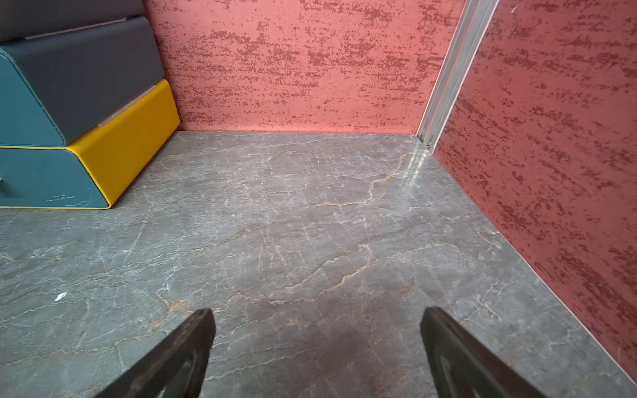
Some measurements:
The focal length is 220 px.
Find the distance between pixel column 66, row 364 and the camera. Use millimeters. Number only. 155
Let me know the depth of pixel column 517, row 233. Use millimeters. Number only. 313
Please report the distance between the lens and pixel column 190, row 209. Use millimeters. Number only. 269
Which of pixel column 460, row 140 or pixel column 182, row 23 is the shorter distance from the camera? pixel column 182, row 23
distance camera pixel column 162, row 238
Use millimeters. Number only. 236
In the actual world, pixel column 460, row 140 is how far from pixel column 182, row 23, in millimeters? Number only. 493
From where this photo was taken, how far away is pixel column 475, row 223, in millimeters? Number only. 282
